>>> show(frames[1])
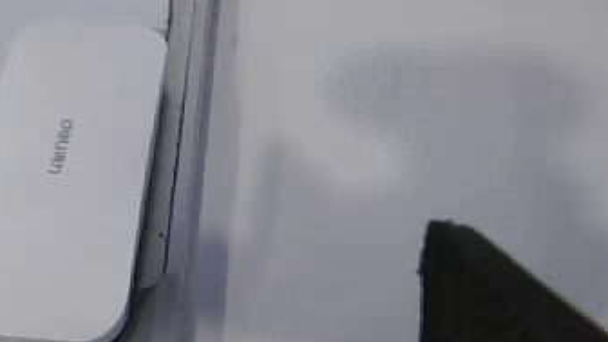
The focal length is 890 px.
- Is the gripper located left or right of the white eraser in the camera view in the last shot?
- right
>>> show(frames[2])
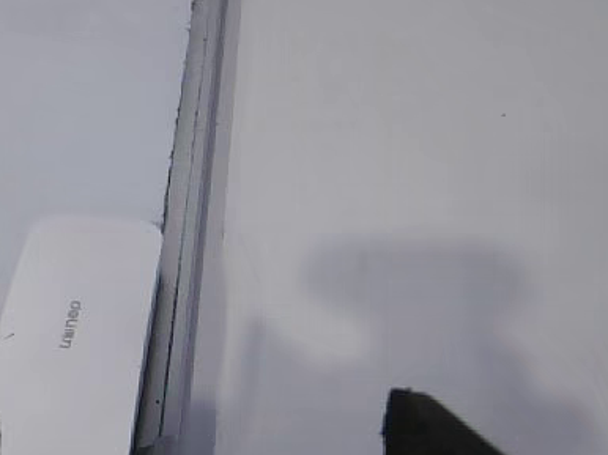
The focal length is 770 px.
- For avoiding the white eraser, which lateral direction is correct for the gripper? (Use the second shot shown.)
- right
